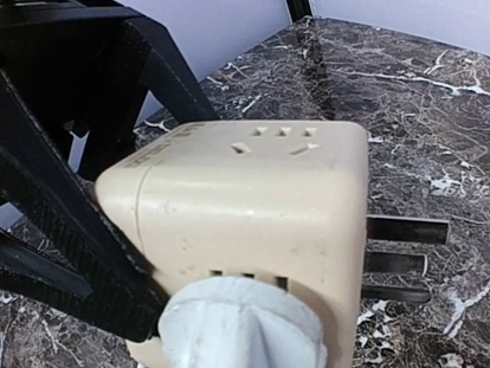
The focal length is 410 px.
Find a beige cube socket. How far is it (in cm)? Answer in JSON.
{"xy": [260, 201], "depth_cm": 7.0}
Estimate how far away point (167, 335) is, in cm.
7.5
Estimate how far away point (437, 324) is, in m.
0.250
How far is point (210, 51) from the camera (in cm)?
63.5
